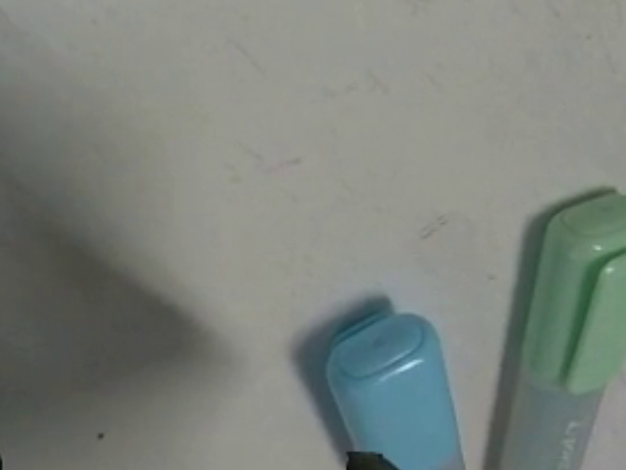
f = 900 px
(1) How much farther away does the green-capped marker at 581,349 sit than point 478,35? Measure in centimeters. Just the number.
Solution: 4.2
(2) In terms of distance to the camera, which is greater: point 19,303 or the light blue marker at 395,406?
Solution: light blue marker at 395,406
(3) Which is nearer in depth, point 221,345 or point 17,97?
Solution: point 17,97
(4) Work out how far point 299,79 is from the camera's viewpoint. Measure in centimeters. Just the number.
Solution: 15.1
